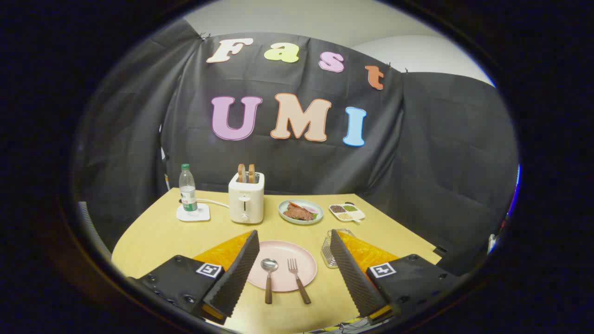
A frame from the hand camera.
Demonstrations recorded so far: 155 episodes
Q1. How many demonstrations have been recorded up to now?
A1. 155 episodes

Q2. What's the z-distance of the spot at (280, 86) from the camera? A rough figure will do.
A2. About 76 cm.

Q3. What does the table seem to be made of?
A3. Light-coloured wood

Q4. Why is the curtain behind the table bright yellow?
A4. The curtain behind the table is actually black, not yellow.

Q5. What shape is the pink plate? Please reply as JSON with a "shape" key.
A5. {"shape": "round"}

